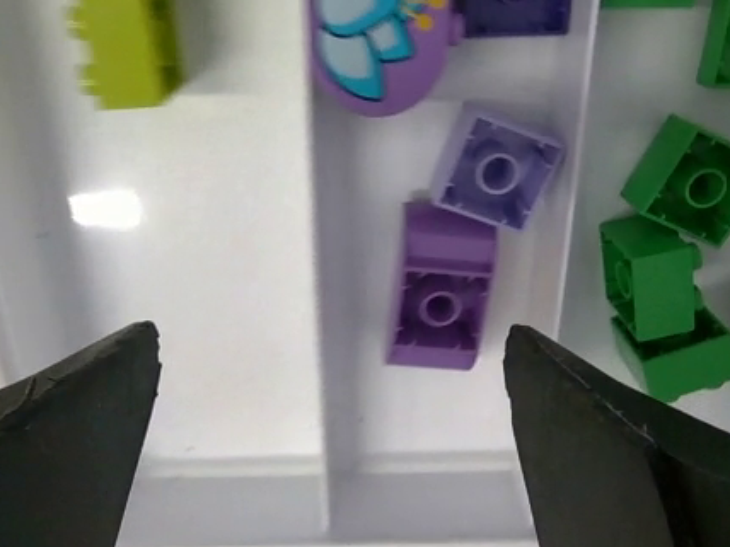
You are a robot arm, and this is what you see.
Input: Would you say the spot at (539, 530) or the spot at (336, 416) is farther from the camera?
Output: The spot at (336, 416).
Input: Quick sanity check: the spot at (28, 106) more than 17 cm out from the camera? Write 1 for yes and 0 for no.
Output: 1
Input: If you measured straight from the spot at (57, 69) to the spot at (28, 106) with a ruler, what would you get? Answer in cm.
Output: 1.6 cm.
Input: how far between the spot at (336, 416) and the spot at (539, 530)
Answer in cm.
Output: 16.0 cm.
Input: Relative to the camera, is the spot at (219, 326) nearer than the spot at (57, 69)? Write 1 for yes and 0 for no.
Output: 0
